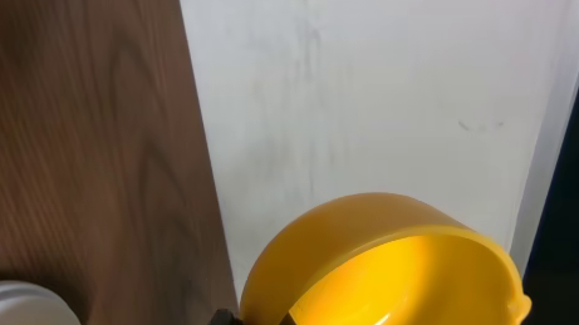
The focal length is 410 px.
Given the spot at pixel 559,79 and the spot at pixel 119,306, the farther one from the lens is the spot at pixel 119,306.
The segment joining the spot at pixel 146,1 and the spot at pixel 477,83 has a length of 12.3 in.
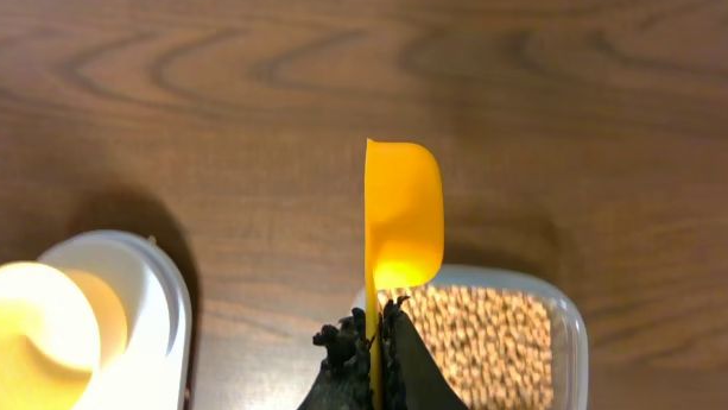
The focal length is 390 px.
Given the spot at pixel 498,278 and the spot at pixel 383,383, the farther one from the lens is the spot at pixel 498,278.
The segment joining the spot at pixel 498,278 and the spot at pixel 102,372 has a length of 11.6 in.
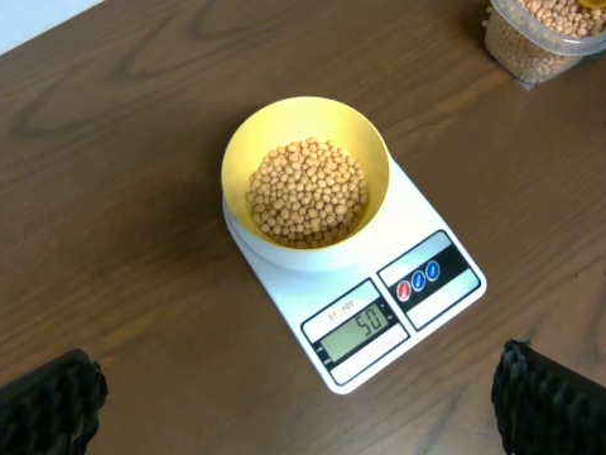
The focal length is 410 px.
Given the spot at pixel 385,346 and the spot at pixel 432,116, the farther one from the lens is the spot at pixel 432,116.
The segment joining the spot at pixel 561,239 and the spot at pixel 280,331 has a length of 10.1 in.
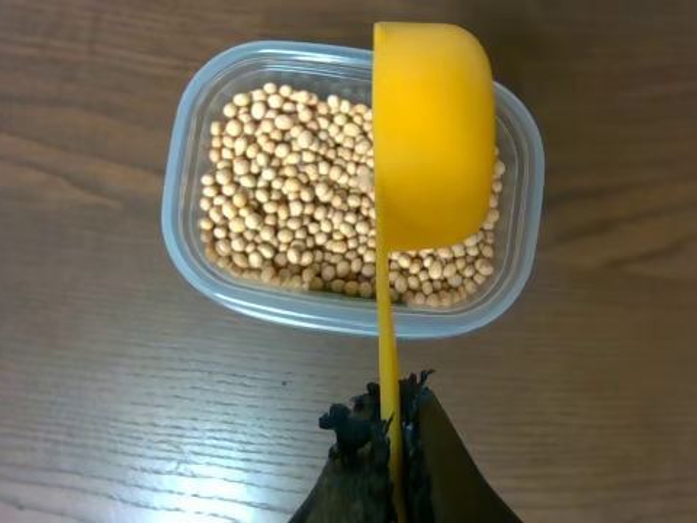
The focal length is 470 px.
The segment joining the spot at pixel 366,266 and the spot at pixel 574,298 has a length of 5.4 in.
